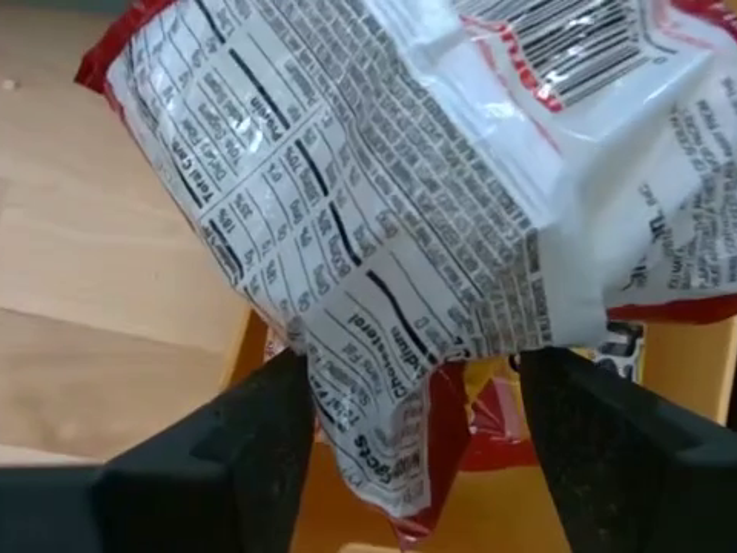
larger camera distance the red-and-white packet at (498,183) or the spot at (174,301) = The spot at (174,301).
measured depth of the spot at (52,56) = 18.6 centimetres.
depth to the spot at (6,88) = 18.3 centimetres.
